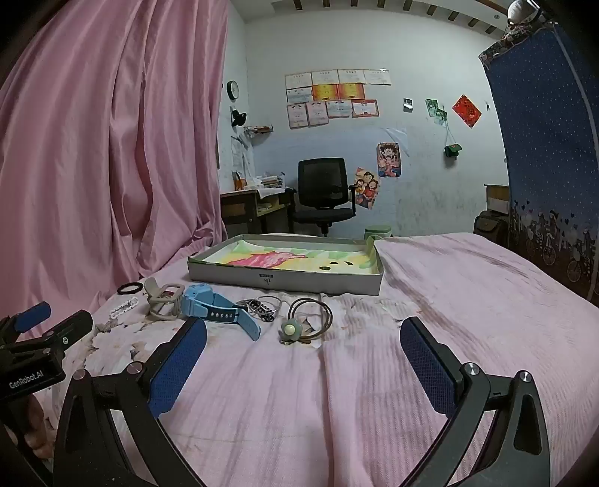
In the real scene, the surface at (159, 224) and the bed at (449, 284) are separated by 39.9 in, point to point.
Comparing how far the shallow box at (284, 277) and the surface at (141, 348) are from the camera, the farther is the shallow box at (284, 277).
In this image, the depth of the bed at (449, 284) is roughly 13.0 in.
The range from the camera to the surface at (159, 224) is 33.2 in.
